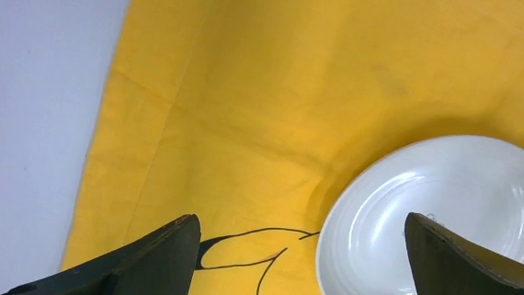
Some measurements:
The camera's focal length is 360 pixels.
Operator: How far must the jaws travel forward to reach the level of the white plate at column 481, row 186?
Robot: The white plate at column 481, row 186 is 9.6 cm ahead.
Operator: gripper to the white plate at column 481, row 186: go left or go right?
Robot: Confirmed: right.
